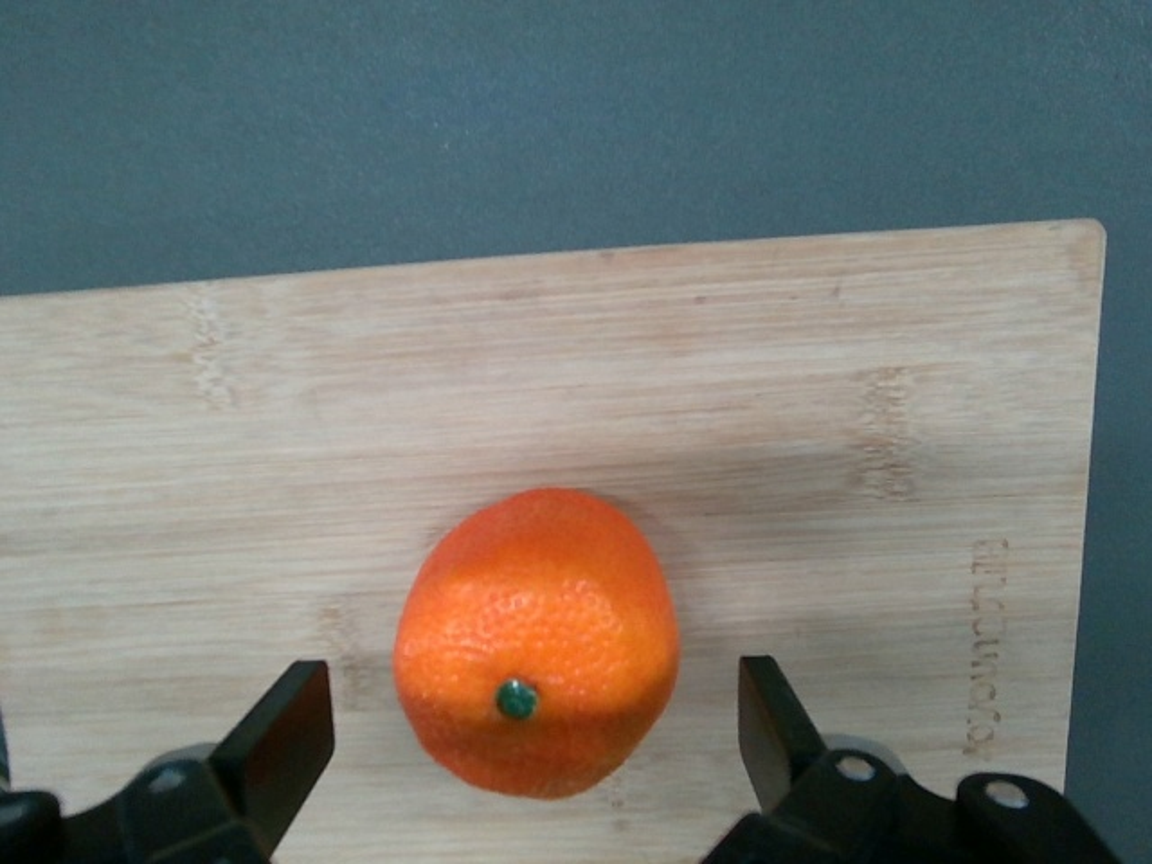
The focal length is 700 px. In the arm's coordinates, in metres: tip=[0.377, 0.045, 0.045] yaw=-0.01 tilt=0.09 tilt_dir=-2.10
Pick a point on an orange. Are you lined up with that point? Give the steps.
Orange: at (537, 652)
Spot straight below the gripper: (537, 703)
Offset right in the image ≈ 0.002 m
Offset up in the image ≈ 0.021 m
Image right, in the arm's axes = (cos(yaw), sin(yaw)) = (cos(-0.01), sin(-0.01)) = (1.000, -0.010)
Image up, in the arm's axes = (-sin(yaw), cos(yaw)) = (0.010, 1.000)
Move = offset right × image right + offset up × image up = 0.002 × (1.000, -0.010) + 0.021 × (0.010, 1.000) = (0.002, 0.021) m
Target = tip + move = (0.377, 0.045) + (0.002, 0.021) = (0.379, 0.066) m
Length of the move = √(0.002² + 0.021²) = 0.021 m
Lined up (within 0.02 m)? 0.021 ≥ 0.02, so no
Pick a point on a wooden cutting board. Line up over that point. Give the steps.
Wooden cutting board: at (837, 427)
Spot straight below the gripper: (537, 703)
Offset right in the image ≈ 0.079 m
Offset up in the image ≈ 0.059 m
Image right, in the arm's axes = (cos(yaw), sin(yaw)) = (cos(-0.01), sin(-0.01)) = (1.000, -0.010)
Image up, in the arm's axes = (-sin(yaw), cos(yaw)) = (0.010, 1.000)
Move = offset right × image right + offset up × image up = 0.079 × (1.000, -0.010) + 0.059 × (0.010, 1.000) = (0.080, 0.058) m
Target = tip + move = (0.377, 0.045) + (0.080, 0.058) = (0.457, 0.103) m
Length of the move = √(0.080² + 0.058²) = 0.099 m
Lined up before moving (within 0.02 m)? 0.099 ≥ 0.02, so no
